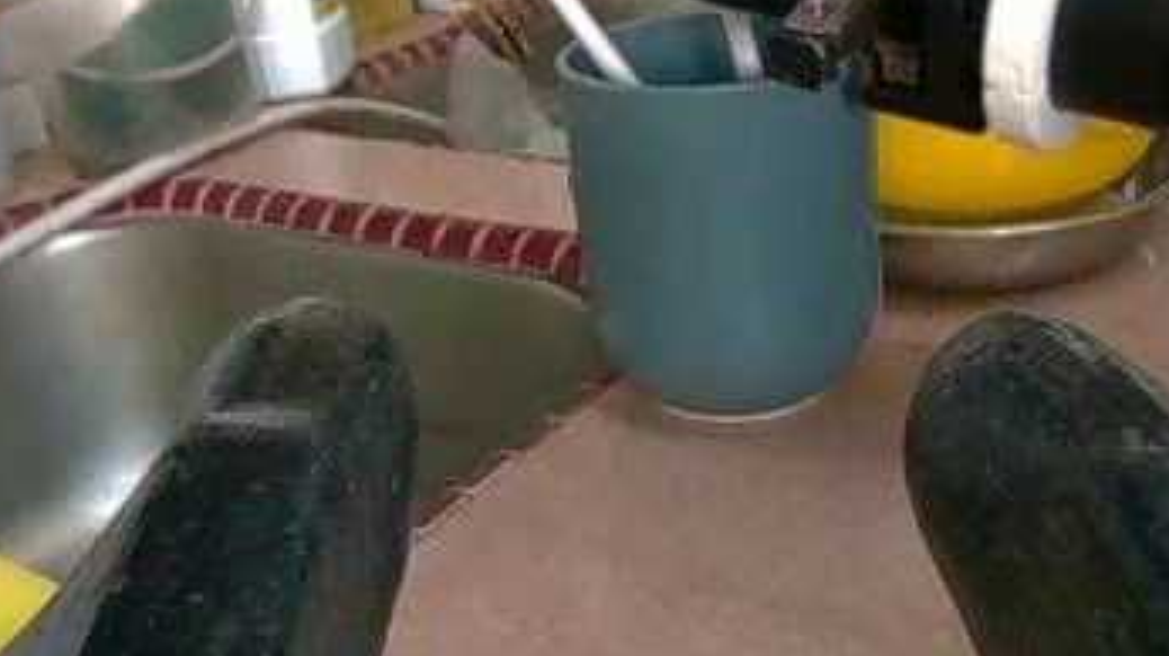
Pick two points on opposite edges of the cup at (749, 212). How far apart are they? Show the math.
Actual size ≈ 7.6 cm
Endpoints: (583, 230), (872, 199)
Size in the image = √((872 - 583)² + (230 - 199)²) = 291 px
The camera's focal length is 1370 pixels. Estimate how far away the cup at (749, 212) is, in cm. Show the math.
Depth = focal length × actual size / size in the image = 1370 × 7.6 / 291 = 35.8 cm
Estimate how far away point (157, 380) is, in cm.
62.6
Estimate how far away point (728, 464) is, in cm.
34.7
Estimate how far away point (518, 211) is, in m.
0.531
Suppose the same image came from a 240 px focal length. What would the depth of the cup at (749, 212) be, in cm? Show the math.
Depth = focal length × actual size / size in the image = 240 × 7.6 / 291 = 6.3 cm
